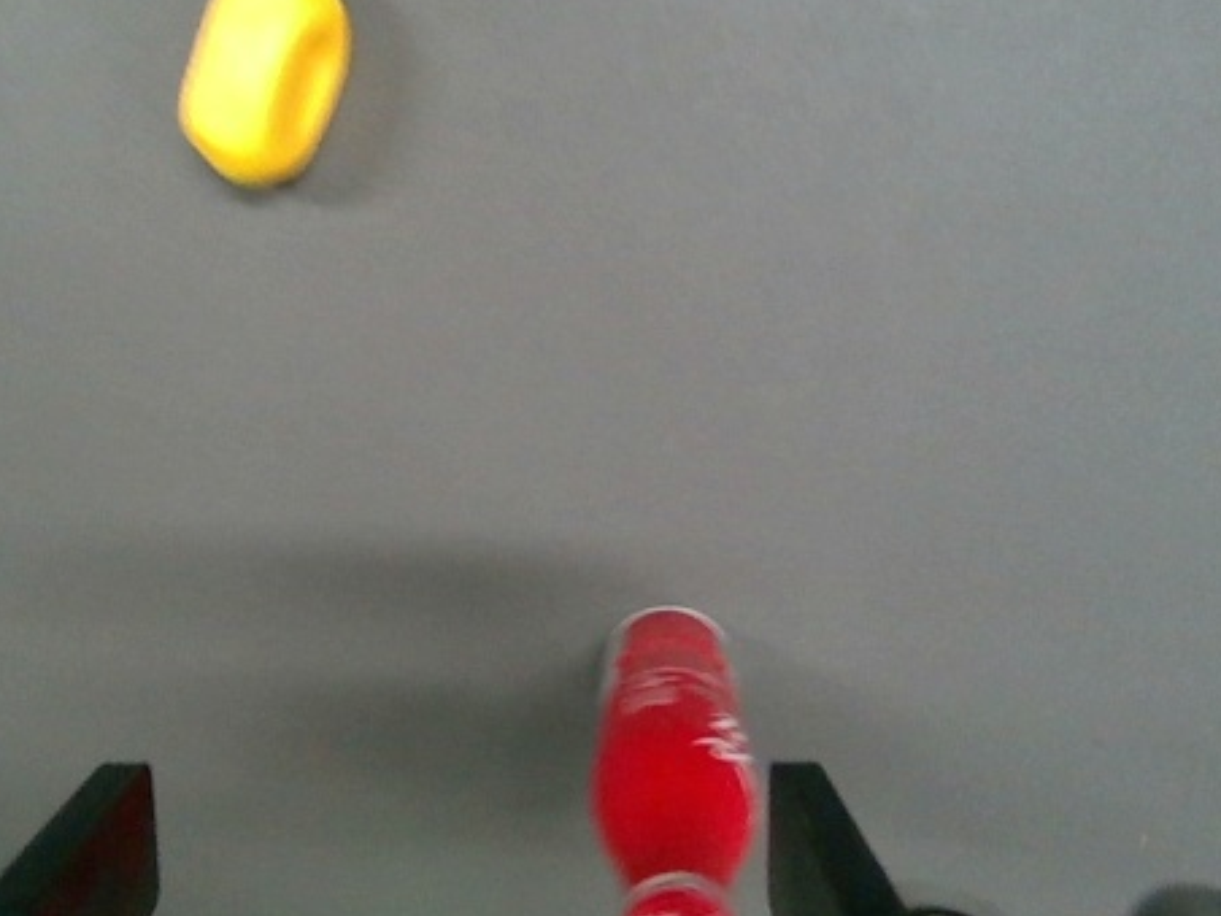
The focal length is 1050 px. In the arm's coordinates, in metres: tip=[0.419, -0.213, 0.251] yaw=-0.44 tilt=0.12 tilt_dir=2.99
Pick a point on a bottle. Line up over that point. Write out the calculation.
Bottle: pixel (673, 774)
Going straight down, the gripper lands at: (566, 453)
Offset right in the picture ~ 0.038 m
Offset up in the picture ~ -0.067 m
Picture right, in the arm's axes = (cos(yaw), sin(yaw)) = (cos(-0.44), sin(-0.44)) = (0.905, -0.426)
Picture up, in the arm's axes = (-sin(yaw), cos(yaw)) = (0.426, 0.905)
Move = offset right * picture right + offset up * picture up = 0.038 * (0.905, -0.426) + (-0.067) * (0.426, 0.905) = (0.006, -0.077) m
Goal = tip + move = (0.419, -0.213) + (0.006, -0.077) = (0.425, -0.290) m
Distance to move = sqrt(0.006**2 + (-0.077)**2) = 0.077 m
Lined up before the move (within 0.02 m)? 0.077 >= 0.02, so no
